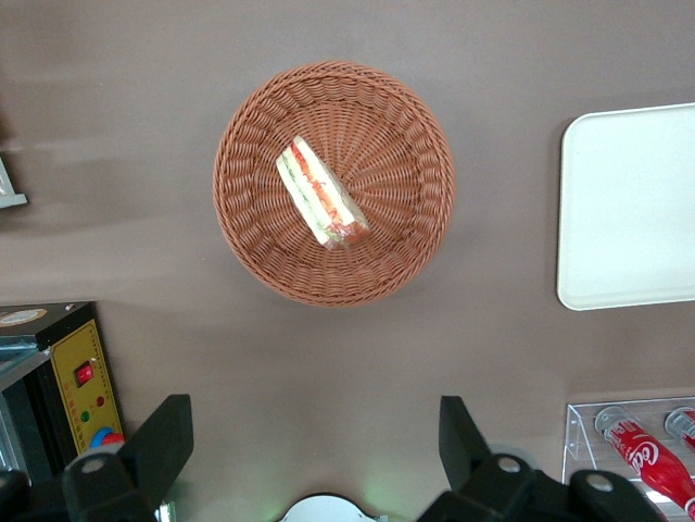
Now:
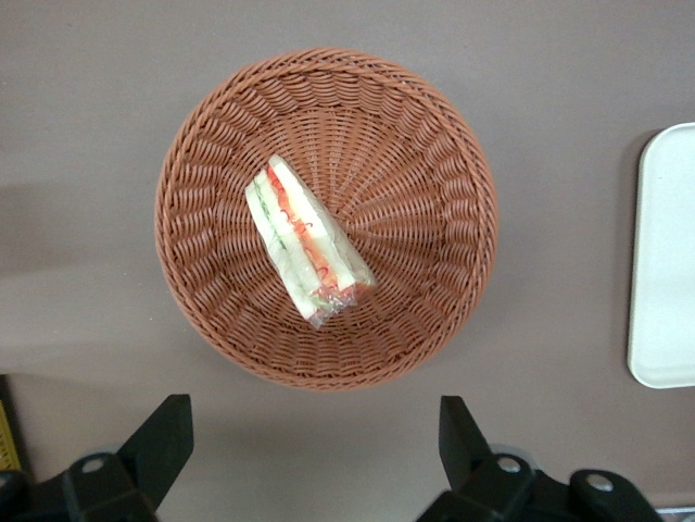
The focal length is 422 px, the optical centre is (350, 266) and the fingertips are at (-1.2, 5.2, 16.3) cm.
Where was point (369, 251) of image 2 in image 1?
[365, 206]
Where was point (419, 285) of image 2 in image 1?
[401, 232]
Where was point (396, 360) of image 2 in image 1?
[384, 284]
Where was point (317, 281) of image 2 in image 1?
[330, 220]
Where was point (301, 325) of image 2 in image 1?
[315, 262]
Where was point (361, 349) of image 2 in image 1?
[359, 278]
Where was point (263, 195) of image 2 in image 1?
[289, 164]
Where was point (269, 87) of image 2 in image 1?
[295, 88]
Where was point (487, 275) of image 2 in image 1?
[448, 222]
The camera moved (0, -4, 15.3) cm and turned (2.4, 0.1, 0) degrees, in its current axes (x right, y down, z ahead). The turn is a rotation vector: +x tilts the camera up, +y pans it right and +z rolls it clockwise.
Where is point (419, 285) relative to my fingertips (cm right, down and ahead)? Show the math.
In image 1: (401, 232)
Lens distortion: small
With the camera's turn undone = (401, 232) rotated by (-2.4, -0.1, 0) degrees = (400, 250)
Shift in y = 250 - 285 = -35 px
Pixels from centre = 250 - 266 = -16 px
Depth = (focal length × move down - pixels from centre × move ahead) / shift = (422 × (-4) - (-16) × 15.3) / (-35) = (-1688 - (-244.8)) / (-35) = -1443.2 / (-35) = 41.2 cm
Right of the camera = (x - centre x) × depth / focal length = (419 - 350) × 41.2 / 422 = 6.7 cm
Down from the camera = (y - centre y) × depth / focal length = (285 - 266) × 41.2 / 422 = 1.9 cm
Offset = (right, down, depth) - fingertips = (6.7, 1.9, 41.2) - (-1.2, 5.2, 16.3) = (7.9, -3.3, 24.9) cm
Would closing now pinch that exact spot? no
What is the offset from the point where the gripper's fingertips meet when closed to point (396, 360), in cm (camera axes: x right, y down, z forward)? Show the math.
In image 1: (384, 284)
Lens distortion: small
With the camera's turn undone = (384, 284) rotated by (-2.4, -0.1, 0) degrees = (383, 302)
Shift in y = 302 - 360 = -58 px
Pixels from centre = 302 - 266 = 36 px
Depth = (focal length × move down - pixels from centre × move ahead) / shift = (422 × (-4) - 36 × 15.3) / (-58) = (-1688 - 550.8) / (-58) = -2238.8 / (-58) = 38.6 cm
Right of the camera = (x - centre x) × depth / focal length = (396 - 350) × 38.6 / 422 = 4.2 cm
Down from the camera = (y - centre y) × depth / focal length = (360 - 266) × 38.6 / 422 = 8.6 cm
Offset = (right, down, depth) - fingertips = (4.2, 8.6, 38.6) - (-1.2, 5.2, 16.3) = (5.4, 3.4, 22.3) cm
Would closing now pinch that exact spot? no
